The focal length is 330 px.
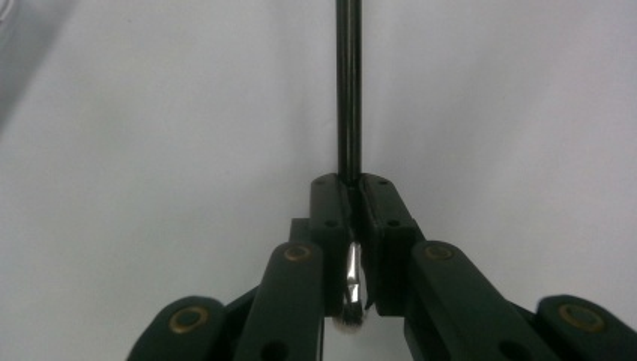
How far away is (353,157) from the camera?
9.4cm

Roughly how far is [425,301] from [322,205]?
0.034 metres

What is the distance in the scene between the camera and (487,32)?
0.124 metres

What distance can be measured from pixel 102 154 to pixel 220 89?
0.154ft

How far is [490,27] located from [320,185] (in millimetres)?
94

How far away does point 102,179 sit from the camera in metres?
0.114

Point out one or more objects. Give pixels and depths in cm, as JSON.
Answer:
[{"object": "shaft", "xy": [347, 91], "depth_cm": 8.5}]

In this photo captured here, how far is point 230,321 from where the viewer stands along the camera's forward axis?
0.060 meters

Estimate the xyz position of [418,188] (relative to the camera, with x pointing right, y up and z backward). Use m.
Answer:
(0.038, -0.003, -0.124)

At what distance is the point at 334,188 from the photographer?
3.60 inches

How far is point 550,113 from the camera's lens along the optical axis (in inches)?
5.02

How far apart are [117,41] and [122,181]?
0.049 metres

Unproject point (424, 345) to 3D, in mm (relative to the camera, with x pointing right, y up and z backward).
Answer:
(21, -34, -66)

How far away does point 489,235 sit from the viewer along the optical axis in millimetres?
127

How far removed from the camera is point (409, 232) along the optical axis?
7.4 cm
